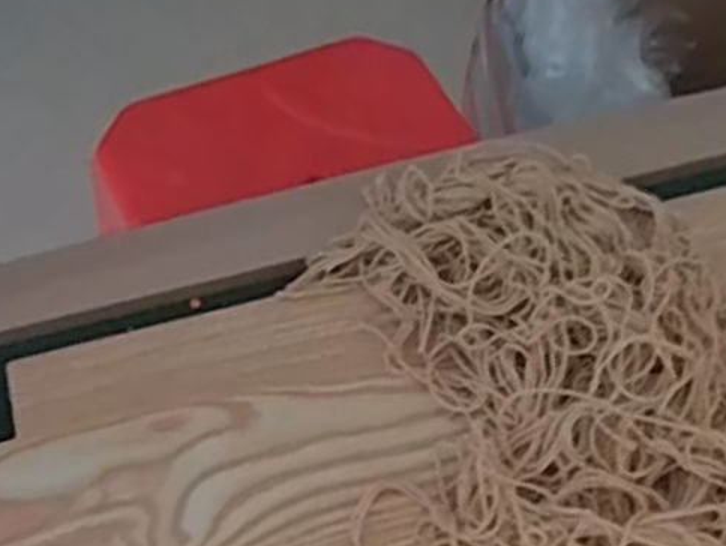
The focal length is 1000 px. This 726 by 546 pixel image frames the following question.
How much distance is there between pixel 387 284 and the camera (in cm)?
48.9

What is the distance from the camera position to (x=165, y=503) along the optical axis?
440 mm

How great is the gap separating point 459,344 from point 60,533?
0.645 feet

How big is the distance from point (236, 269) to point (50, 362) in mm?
104

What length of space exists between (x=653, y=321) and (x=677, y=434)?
0.05 meters

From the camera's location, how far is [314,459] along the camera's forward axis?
0.46m

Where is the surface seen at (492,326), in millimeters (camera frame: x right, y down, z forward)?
(61, 25, 466)

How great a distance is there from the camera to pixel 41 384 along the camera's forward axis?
47.3cm

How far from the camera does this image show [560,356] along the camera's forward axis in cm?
44.4

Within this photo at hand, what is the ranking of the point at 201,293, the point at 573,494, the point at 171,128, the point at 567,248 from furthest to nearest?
1. the point at 171,128
2. the point at 201,293
3. the point at 567,248
4. the point at 573,494

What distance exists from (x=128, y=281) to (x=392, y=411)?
15.3 cm

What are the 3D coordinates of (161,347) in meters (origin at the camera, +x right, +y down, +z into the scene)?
(-0.098, 0.036, 0.489)

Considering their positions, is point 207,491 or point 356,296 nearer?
point 207,491

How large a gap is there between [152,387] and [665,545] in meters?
0.24

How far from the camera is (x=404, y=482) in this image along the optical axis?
44.6 centimetres

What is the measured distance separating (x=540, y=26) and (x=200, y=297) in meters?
0.52

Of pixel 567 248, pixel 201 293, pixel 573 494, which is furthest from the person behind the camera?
pixel 201 293

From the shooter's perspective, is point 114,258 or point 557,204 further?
point 114,258

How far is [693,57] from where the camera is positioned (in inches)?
40.33

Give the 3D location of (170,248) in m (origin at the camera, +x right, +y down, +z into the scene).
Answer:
(-0.101, -0.013, 0.534)

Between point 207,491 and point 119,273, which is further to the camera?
point 119,273

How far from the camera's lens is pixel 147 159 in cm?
81.5

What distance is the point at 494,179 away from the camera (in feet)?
1.59
